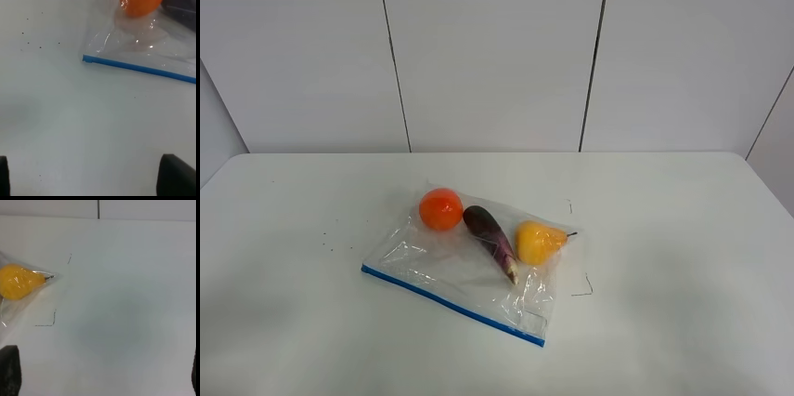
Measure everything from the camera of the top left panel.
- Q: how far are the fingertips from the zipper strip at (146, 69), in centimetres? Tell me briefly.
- Distance from the claw tips to the zipper strip at (146, 69) is estimated at 33.4 cm.
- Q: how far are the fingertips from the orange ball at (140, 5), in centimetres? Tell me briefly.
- Distance from the claw tips to the orange ball at (140, 5) is estimated at 43.1 cm.
